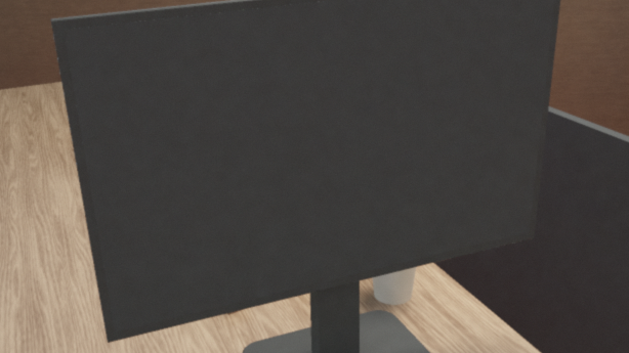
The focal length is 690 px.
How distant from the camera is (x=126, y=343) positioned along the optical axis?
3.003 feet

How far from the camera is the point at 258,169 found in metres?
0.714

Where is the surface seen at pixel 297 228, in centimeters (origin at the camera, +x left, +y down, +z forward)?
(1.9, 5.7, 75.8)

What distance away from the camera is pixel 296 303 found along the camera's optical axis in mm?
997

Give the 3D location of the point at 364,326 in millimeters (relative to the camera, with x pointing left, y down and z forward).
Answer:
(-66, 201, 925)

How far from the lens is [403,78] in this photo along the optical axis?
0.744m

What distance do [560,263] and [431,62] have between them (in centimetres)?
75.7

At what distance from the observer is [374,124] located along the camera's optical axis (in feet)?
2.462

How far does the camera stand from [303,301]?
3.286ft

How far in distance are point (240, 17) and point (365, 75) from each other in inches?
5.91

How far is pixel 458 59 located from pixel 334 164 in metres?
0.177

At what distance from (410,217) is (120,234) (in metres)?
0.334

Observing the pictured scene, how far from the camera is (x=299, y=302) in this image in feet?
3.279

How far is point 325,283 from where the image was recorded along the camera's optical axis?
31.52 inches

